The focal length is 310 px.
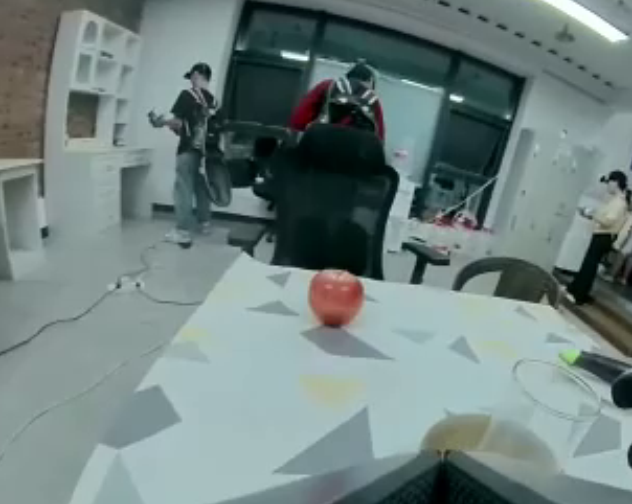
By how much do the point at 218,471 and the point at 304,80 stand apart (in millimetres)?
4114

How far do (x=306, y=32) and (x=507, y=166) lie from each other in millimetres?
2903

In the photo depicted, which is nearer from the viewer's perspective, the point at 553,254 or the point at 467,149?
the point at 553,254

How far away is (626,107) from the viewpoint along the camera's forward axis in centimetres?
254.1

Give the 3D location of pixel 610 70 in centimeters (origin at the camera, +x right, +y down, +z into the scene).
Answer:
(310.0, -233.5, 239.8)

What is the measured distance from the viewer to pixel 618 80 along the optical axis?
2465 millimetres

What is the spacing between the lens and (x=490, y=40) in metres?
2.933

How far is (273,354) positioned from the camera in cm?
37.5

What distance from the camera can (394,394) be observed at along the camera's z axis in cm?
31.7

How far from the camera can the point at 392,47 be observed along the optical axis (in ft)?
11.378

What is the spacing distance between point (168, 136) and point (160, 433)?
3.832 metres

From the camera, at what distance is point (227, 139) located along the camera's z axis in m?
3.994

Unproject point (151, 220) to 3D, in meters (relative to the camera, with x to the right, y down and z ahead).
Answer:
(-1.771, -0.353, 3.545)

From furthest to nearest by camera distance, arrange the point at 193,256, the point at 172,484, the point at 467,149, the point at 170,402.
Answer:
the point at 467,149 → the point at 193,256 → the point at 170,402 → the point at 172,484

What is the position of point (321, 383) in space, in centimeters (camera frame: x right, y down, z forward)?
(0.0, 14.0, 33.0)

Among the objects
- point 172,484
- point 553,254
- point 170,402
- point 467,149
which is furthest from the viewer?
point 467,149

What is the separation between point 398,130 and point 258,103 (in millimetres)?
1685

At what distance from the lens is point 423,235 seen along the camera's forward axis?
11.445 ft

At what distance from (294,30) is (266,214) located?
2186 millimetres

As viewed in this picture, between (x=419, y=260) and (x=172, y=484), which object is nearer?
(x=172, y=484)

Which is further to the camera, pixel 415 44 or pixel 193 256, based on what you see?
pixel 415 44

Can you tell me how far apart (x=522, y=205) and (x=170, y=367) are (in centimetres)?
370.3

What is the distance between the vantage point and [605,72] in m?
2.483
